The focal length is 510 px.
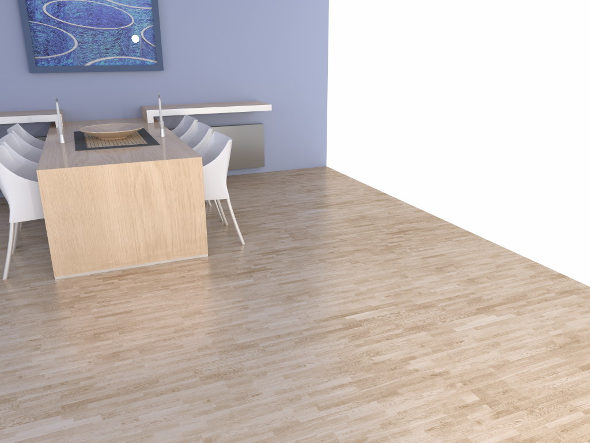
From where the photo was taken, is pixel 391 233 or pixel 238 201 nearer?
pixel 391 233

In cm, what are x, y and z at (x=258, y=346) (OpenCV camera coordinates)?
(-18, 62, 254)

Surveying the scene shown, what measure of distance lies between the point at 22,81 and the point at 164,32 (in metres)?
1.46

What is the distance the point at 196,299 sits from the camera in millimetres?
3017

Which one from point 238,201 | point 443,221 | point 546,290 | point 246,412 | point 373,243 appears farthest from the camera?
point 238,201

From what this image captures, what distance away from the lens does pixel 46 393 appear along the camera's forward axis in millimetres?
2198

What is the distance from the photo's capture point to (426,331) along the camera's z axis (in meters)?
2.67

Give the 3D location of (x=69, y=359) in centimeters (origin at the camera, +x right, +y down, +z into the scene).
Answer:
(-108, 66, 244)

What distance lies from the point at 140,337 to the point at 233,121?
364 cm

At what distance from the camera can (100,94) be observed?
5211 millimetres

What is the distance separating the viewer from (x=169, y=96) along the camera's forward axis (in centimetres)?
547

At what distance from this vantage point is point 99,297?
3.05 m

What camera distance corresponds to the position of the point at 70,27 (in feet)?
16.0

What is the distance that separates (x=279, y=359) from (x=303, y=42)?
14.3ft

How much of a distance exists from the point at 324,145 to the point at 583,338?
165 inches

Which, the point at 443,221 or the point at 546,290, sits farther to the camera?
the point at 443,221

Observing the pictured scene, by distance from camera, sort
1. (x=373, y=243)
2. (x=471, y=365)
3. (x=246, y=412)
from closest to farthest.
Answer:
1. (x=246, y=412)
2. (x=471, y=365)
3. (x=373, y=243)

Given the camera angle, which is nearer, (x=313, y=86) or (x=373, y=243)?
(x=373, y=243)

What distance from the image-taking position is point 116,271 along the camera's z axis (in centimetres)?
340

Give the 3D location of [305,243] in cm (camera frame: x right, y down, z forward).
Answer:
(8, 17, 388)

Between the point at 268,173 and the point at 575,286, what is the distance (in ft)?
12.1

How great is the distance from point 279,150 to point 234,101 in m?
0.79

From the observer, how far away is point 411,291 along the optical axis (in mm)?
3106
